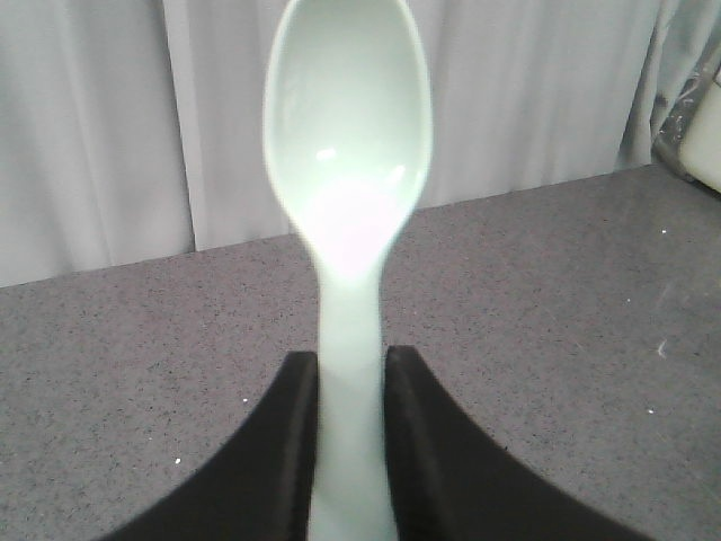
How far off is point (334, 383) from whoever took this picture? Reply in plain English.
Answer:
That's 107 mm.
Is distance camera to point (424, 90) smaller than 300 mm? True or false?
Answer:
true
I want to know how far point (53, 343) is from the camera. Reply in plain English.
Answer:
About 623 mm from the camera.
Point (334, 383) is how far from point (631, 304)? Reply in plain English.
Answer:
It's about 695 mm.
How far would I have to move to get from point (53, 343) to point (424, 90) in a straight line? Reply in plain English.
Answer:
605 mm or so.
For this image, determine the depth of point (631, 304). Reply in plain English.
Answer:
702 mm.
